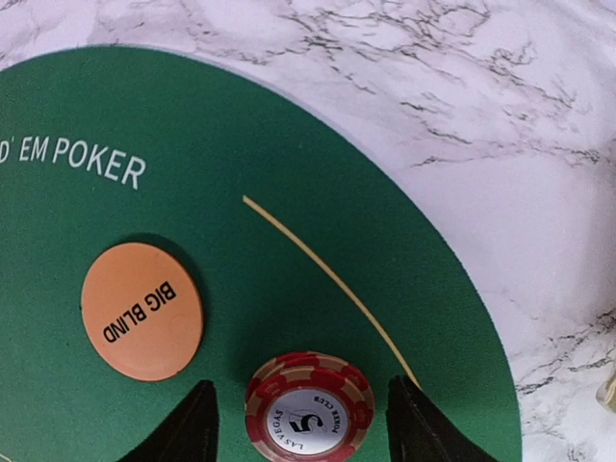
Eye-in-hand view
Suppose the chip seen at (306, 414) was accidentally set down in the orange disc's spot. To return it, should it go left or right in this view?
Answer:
right
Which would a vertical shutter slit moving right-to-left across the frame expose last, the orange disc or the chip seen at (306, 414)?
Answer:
the orange disc
